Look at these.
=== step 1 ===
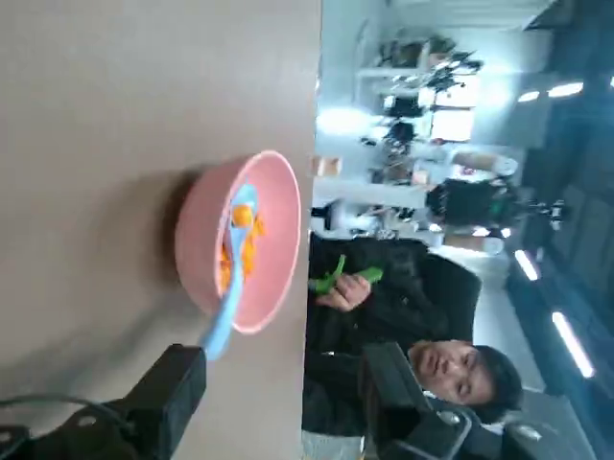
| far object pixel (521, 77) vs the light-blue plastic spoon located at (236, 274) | pixel (521, 77) |
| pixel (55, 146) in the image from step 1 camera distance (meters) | 0.171 |
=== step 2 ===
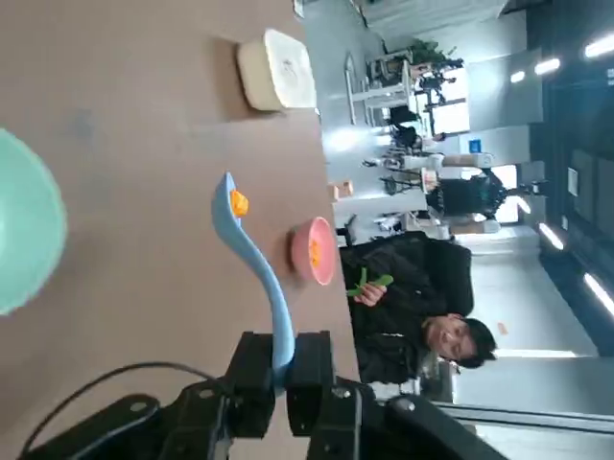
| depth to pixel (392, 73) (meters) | 6.365 |
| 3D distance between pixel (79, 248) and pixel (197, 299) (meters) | 0.167 |
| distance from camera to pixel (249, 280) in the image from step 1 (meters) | 0.325 |
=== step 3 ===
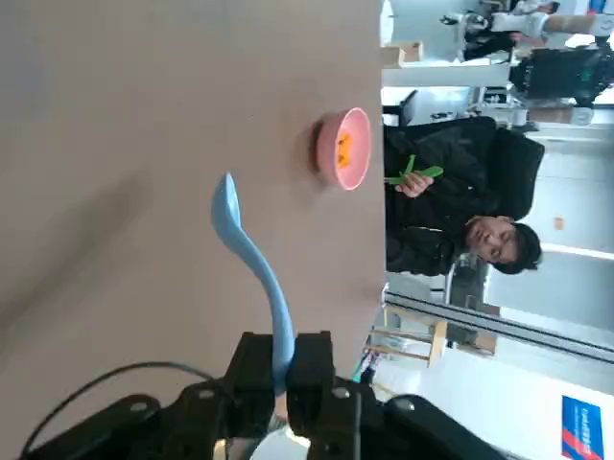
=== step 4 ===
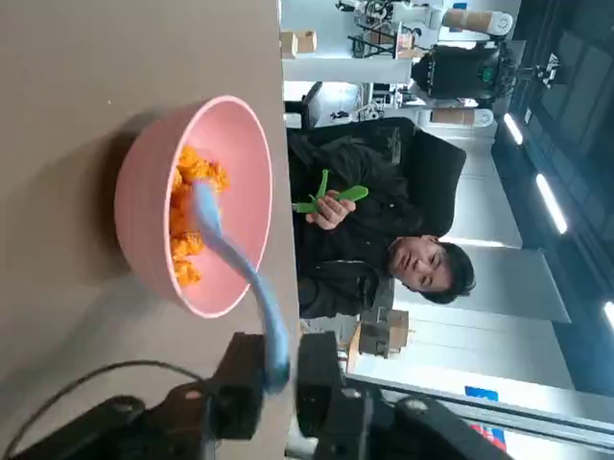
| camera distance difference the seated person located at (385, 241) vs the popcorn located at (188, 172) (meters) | 0.949 |
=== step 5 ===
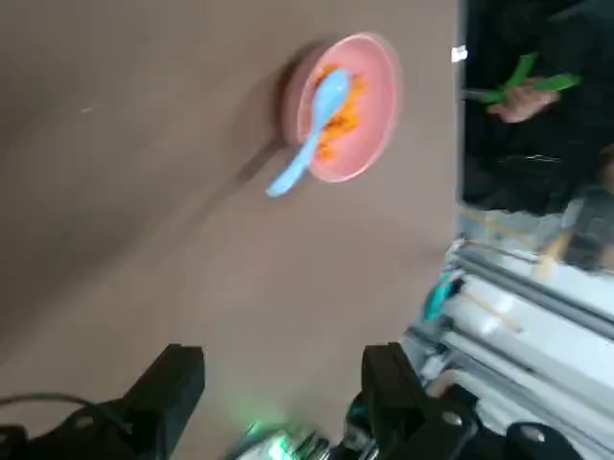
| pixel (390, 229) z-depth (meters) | 0.626 |
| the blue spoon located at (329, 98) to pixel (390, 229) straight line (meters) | 0.321 |
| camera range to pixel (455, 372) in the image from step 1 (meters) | 0.943 |
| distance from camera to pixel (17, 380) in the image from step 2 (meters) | 0.262 |
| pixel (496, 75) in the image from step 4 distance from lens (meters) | 1.718 |
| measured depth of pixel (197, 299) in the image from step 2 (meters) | 0.455 |
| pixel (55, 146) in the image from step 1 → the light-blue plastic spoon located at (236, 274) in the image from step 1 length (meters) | 0.120 |
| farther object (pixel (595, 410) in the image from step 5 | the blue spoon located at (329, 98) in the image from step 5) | pixel (595, 410) in the image from step 5 |
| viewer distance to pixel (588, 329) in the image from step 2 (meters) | 6.120 |
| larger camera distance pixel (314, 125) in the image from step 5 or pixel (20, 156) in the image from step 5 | pixel (314, 125) in the image from step 5 |
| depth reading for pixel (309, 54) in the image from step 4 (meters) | 2.112 |
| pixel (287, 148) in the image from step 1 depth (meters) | 0.452 |
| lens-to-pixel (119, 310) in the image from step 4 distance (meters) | 0.227 |
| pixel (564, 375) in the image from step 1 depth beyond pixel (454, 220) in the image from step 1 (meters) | 3.623 |
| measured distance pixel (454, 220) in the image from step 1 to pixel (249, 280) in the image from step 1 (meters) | 1.818 |
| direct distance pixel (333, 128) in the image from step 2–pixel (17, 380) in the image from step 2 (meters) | 4.276 |
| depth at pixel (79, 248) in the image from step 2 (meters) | 0.314 |
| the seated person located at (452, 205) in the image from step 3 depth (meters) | 1.438 |
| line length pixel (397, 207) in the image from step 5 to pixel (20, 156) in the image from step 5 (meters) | 0.503 |
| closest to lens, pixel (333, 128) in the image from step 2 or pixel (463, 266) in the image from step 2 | pixel (463, 266) in the image from step 2 |
